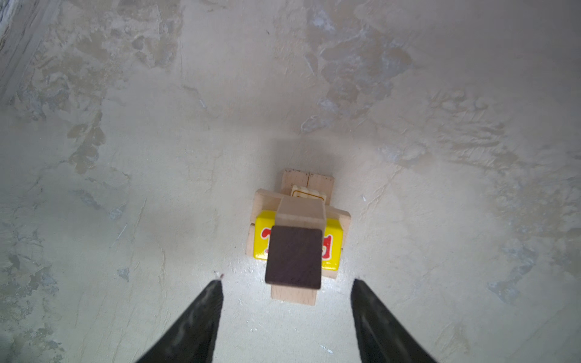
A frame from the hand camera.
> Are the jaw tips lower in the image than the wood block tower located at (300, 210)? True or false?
True
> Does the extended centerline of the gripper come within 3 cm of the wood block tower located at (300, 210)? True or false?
True
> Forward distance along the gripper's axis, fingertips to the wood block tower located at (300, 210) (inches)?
Approx. 1.6 in
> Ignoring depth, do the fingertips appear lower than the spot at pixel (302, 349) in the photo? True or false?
False
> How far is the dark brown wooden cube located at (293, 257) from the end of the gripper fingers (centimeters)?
Approx. 2.0 cm
